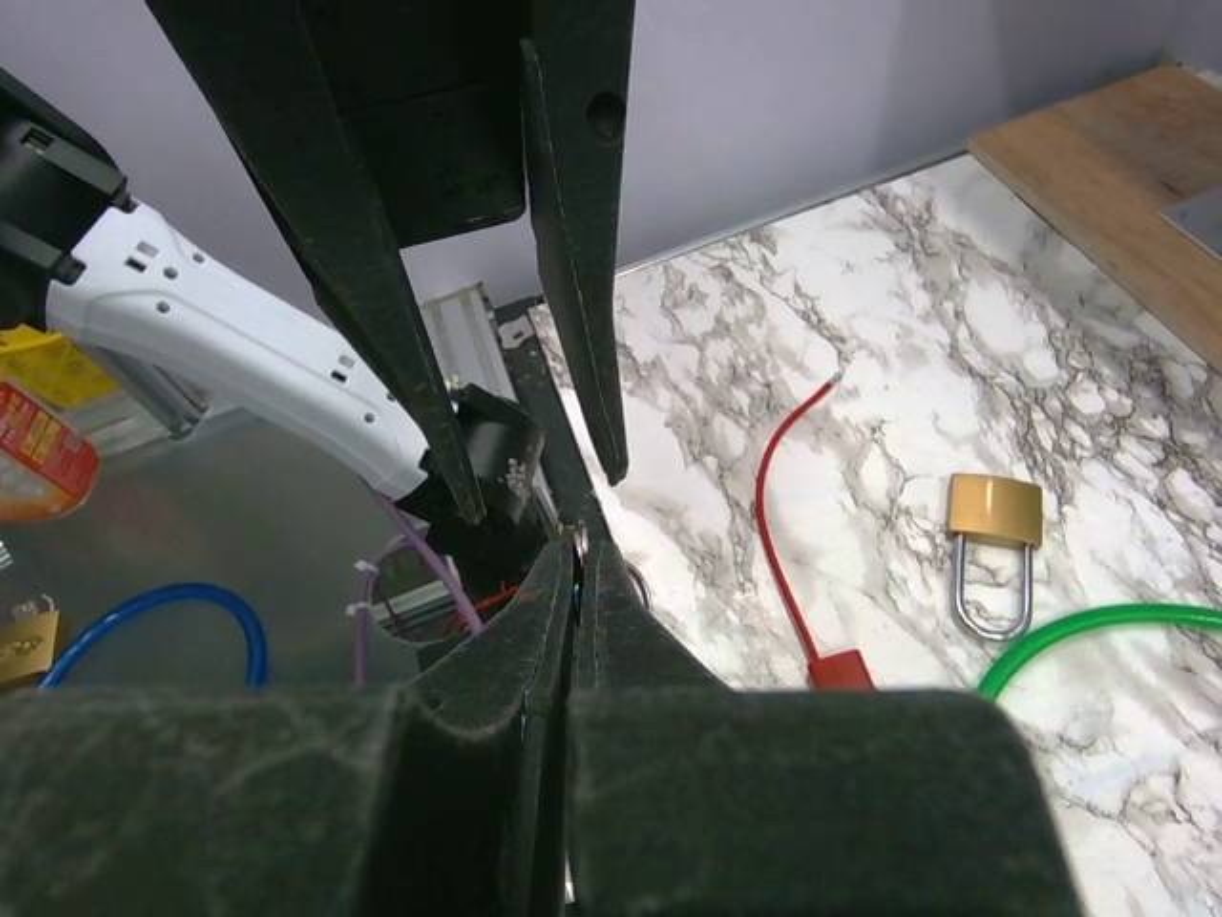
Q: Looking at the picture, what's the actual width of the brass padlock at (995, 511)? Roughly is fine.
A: Approximately 0.05 m.
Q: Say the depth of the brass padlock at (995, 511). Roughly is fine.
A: Approximately 0.49 m.
